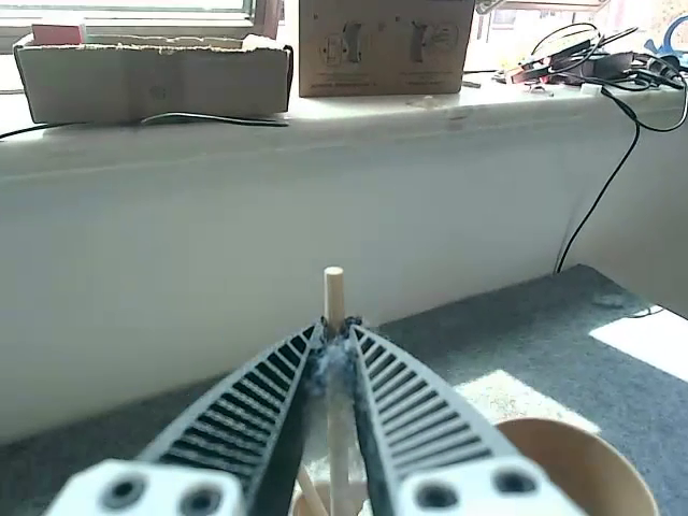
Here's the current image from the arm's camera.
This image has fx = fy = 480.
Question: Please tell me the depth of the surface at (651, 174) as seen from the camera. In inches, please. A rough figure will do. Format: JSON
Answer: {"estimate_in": 29}

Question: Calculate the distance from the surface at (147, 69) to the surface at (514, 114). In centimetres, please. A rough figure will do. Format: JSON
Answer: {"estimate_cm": 38}

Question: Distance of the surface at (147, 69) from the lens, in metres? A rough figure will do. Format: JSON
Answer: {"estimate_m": 0.35}

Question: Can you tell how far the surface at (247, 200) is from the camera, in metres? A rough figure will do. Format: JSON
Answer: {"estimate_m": 0.45}

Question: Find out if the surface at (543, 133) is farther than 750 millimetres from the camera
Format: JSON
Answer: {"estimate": false}

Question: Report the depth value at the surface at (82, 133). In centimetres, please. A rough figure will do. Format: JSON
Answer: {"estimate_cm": 34}

